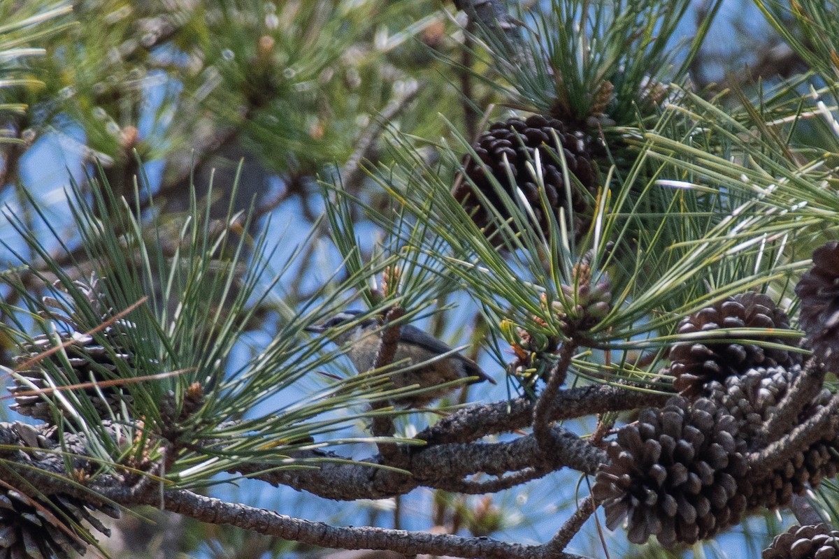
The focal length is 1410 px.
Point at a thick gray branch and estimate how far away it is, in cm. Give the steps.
Location: (433, 466)
Edges: (239, 471), (601, 451)
Span in the image = sqrt((601 - 239)^2 + (471 - 451)^2) = 363 px
Actual span ≈ 20.4 cm
Depth = focal length * actual span / span in the image = 1410 * 20.4 / 363 = 79.2 cm
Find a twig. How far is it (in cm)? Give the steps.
Location: (524, 411)
Edges: (416, 437), (668, 394)
Span in the image = sqrt((668 - 416)^2 + (437 - 394)^2) = 256 px
Actual span ≈ 14.4 cm
Depth = focal length * actual span / span in the image = 1410 * 14.4 / 256 = 79.3 cm
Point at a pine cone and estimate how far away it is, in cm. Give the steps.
Location: (675, 474)
Edges: (605, 522), (737, 430)
Span in the image = sqrt((737 - 605)^2 + (522 - 430)^2) = 161 px
Actual span ≈ 7.6 cm
Depth = focal length * actual span / span in the image = 1410 * 7.6 / 161 = 66.6 cm
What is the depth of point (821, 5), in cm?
68.0
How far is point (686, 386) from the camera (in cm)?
72.0
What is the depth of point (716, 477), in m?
0.67
